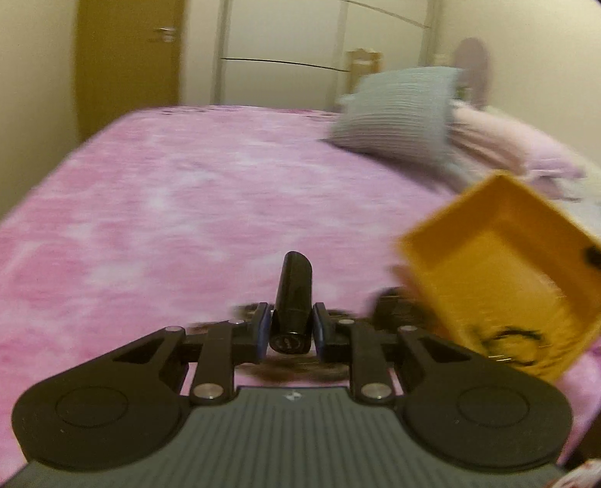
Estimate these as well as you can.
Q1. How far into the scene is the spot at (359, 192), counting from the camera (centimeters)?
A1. 58.4 centimeters.

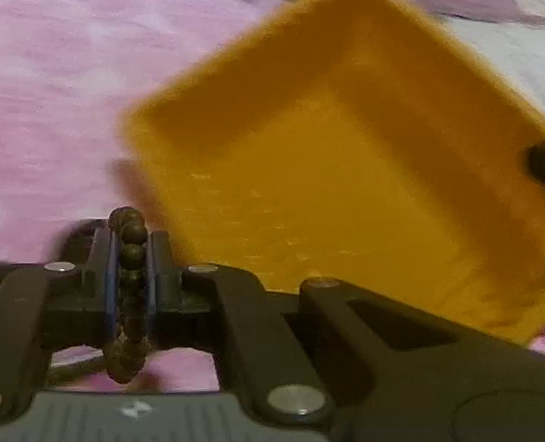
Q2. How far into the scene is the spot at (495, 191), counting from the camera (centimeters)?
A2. 34.0 centimeters.

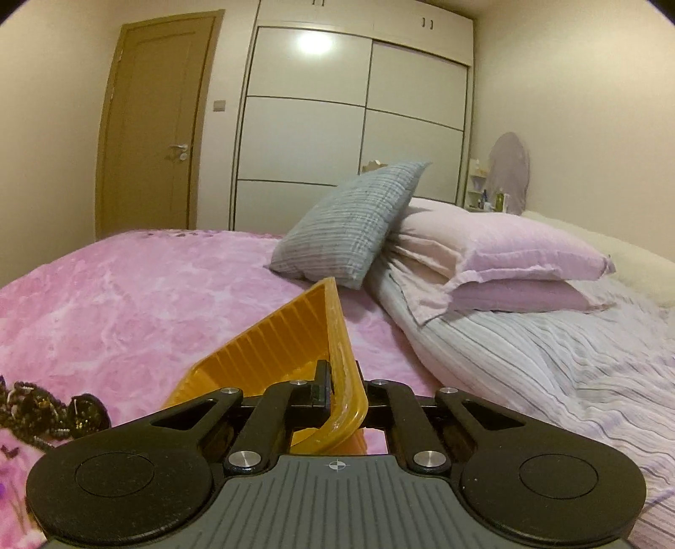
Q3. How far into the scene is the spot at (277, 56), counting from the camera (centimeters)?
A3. 180.6 centimeters.

